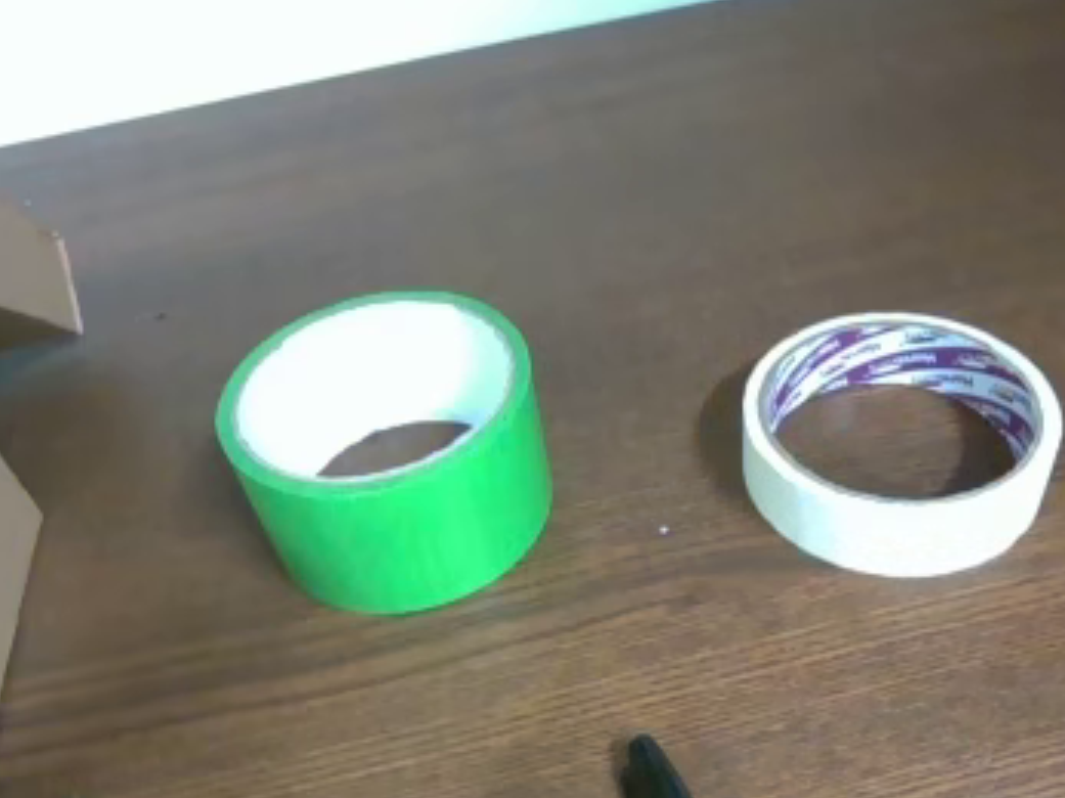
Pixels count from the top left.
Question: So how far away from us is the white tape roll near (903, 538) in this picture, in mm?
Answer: 270 mm from the camera.

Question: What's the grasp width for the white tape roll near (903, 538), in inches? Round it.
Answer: It measures about 3 in.

